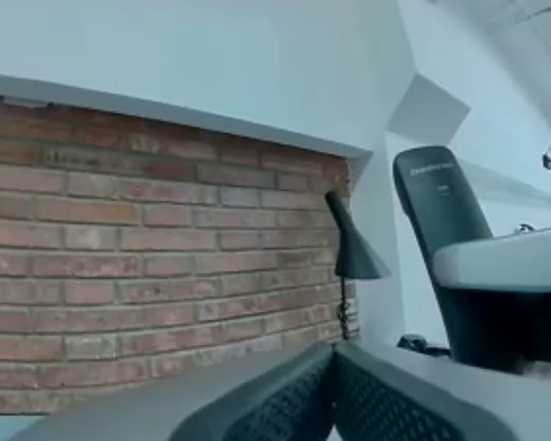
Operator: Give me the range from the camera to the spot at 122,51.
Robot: 572 mm.
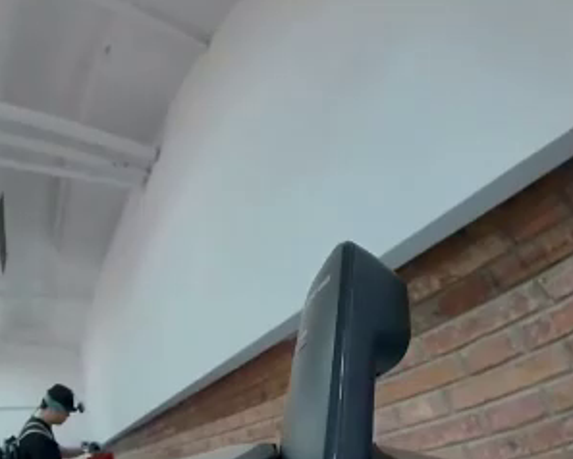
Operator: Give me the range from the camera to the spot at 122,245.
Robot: 2161 mm.
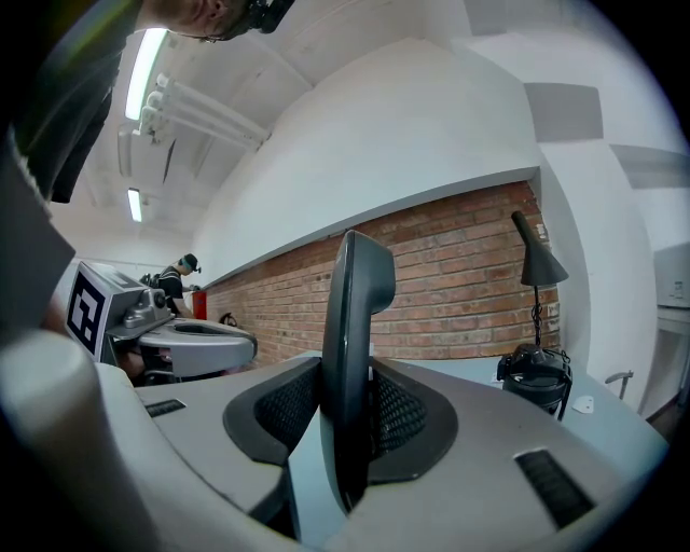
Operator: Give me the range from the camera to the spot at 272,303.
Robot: 1258 mm.
